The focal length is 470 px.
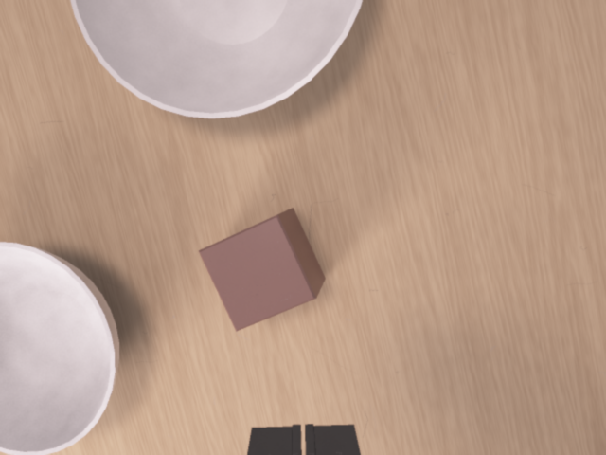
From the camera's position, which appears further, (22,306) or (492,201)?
(22,306)

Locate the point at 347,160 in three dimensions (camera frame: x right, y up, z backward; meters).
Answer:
(0.029, 0.044, -0.310)

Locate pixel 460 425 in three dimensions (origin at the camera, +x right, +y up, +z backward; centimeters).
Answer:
(10.7, -13.4, -31.9)

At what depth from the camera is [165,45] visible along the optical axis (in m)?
0.307

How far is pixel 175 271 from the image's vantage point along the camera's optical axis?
1.107 ft

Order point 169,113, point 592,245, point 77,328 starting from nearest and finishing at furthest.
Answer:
1. point 592,245
2. point 169,113
3. point 77,328

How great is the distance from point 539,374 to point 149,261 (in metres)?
0.276

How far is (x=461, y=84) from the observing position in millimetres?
293

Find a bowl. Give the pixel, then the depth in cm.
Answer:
(51, 352), 35.6 cm

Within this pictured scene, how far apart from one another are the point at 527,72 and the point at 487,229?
9.9cm

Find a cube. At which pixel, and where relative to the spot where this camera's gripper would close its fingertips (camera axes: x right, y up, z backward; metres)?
(264, 269), offset (-0.022, 0.023, -0.170)

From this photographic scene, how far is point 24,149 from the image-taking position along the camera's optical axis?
1.129ft

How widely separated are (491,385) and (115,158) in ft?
0.989

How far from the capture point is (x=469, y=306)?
1.014 ft

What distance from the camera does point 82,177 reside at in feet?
1.114

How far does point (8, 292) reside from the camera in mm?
350

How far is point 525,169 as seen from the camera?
0.294 meters

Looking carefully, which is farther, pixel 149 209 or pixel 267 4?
pixel 149 209

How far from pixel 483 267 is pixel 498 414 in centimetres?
10.0
